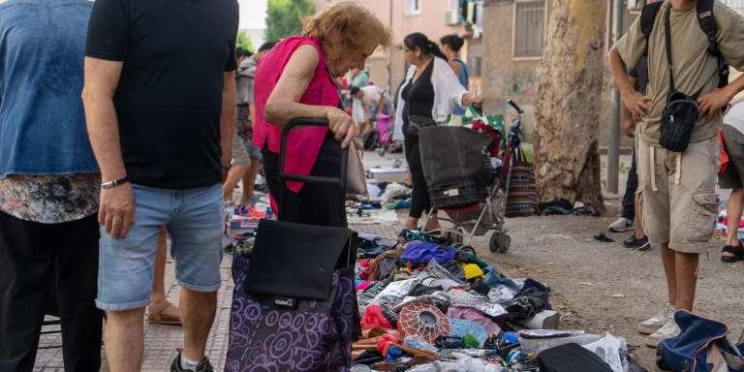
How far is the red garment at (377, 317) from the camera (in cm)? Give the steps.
Edges: (360, 325), (391, 325)
Real size ≈ 18.0 cm
Size in pixels = 391 - 360 = 31 px
Focal length ≈ 920 px
Distance = focal length * real size / size in pixels = 920 * 18.0 / 31 = 534.2 cm
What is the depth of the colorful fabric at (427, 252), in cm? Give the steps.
Edges: (401, 253), (454, 254)
Real size ≈ 38.8 cm
Size in pixels = sqrt((454 - 401)^2 + (254 - 253)^2) = 53 px
Distance = focal length * real size / size in pixels = 920 * 38.8 / 53 = 673.5 cm
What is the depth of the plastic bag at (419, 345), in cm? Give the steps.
Edges: (405, 338), (438, 350)
Real size ≈ 18.9 cm
Size in pixels = sqrt((438 - 405)^2 + (350 - 338)^2) = 35 px
Distance = focal length * real size / size in pixels = 920 * 18.9 / 35 = 496.8 cm
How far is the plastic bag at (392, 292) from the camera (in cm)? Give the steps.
Edges: (371, 302), (418, 279)
Real size ≈ 33.1 cm
Size in pixels = sqrt((418 - 371)^2 + (302 - 279)^2) = 52 px
Distance = focal length * real size / size in pixels = 920 * 33.1 / 52 = 585.6 cm
